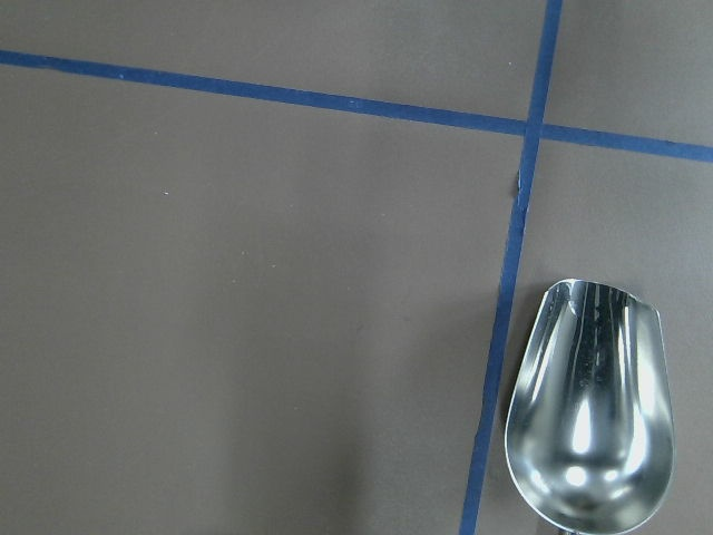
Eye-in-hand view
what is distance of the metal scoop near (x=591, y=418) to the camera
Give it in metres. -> 0.320 metres.
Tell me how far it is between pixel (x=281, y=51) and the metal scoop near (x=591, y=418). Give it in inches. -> 12.4 inches.
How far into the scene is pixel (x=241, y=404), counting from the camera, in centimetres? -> 35.3 centimetres.
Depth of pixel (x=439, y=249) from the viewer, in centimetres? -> 34.4 centimetres.
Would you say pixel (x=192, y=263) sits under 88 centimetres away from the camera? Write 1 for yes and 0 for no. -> 1
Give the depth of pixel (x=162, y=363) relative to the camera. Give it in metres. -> 0.357 metres.
